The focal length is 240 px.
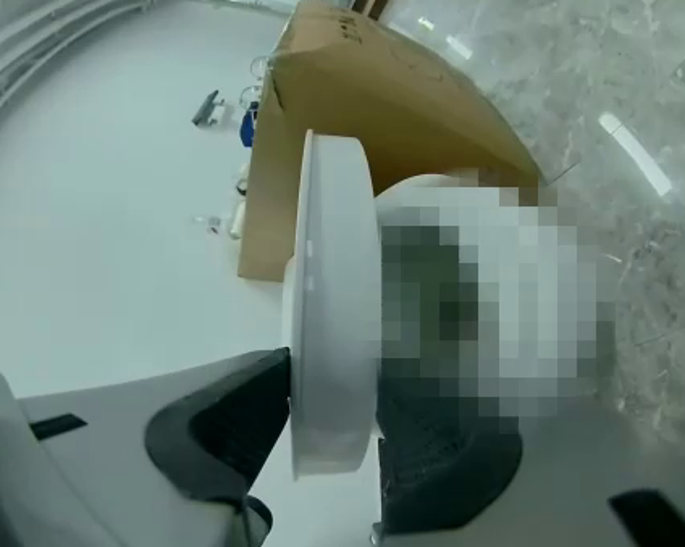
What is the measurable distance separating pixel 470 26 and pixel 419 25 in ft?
1.676

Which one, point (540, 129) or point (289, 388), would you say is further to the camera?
point (540, 129)

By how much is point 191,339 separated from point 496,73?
1.352m

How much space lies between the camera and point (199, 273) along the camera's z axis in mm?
846

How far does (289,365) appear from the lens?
0.104 metres

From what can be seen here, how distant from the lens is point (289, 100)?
0.915 feet

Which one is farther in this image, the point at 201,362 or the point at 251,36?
the point at 251,36

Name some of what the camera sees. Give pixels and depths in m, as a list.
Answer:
- smooth white oval toilet lid [331,294]: 0.104 m

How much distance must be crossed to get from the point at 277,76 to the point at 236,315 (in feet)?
2.595

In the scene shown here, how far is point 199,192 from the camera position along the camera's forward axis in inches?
37.23

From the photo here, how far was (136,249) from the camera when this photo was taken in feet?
2.512

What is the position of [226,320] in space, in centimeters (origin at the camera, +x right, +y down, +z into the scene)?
(-41.2, 17.7, 83.3)

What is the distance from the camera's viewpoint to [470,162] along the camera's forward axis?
0.410 m

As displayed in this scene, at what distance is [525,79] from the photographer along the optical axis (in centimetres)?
46.4

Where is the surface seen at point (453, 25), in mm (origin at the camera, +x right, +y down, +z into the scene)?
(504, -1057, 682)

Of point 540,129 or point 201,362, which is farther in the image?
point 201,362

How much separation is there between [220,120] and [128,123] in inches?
20.77

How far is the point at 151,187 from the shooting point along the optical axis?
0.857 meters
